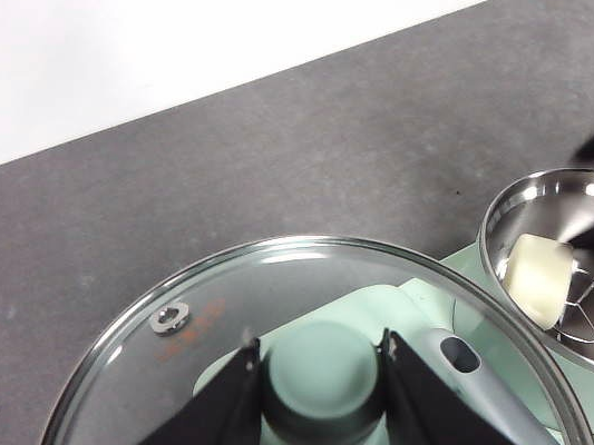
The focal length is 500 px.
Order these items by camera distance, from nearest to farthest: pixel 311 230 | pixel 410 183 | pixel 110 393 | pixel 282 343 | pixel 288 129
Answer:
1. pixel 282 343
2. pixel 110 393
3. pixel 311 230
4. pixel 410 183
5. pixel 288 129

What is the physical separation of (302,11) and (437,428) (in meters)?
0.624

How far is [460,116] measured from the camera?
1.971ft

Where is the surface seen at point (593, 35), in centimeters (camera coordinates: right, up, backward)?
(41.8, 26.5, -70.2)

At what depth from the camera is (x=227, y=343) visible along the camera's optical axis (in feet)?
0.607

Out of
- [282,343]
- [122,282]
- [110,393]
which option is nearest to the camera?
[282,343]

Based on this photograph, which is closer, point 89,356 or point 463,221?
point 89,356

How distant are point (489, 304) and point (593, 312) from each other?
24.4 cm

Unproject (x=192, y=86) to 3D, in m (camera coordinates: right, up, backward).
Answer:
(-0.126, 0.165, -0.625)

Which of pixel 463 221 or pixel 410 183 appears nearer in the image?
pixel 463 221

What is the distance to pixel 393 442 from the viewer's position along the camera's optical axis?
10.6cm

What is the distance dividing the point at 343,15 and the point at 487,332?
1.886 feet

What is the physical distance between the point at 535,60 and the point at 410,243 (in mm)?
364

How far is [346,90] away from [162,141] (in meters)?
0.234

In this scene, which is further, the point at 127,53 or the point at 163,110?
the point at 163,110

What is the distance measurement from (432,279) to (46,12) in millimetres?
470

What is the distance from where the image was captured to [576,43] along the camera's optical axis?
0.689m

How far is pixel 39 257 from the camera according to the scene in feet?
1.598

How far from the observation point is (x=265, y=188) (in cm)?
53.7

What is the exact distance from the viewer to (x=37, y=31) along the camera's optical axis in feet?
1.639

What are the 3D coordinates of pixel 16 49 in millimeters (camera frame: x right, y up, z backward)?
(-266, 165, -500)

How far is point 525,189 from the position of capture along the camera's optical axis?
0.337 m

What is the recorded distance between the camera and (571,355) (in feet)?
0.854
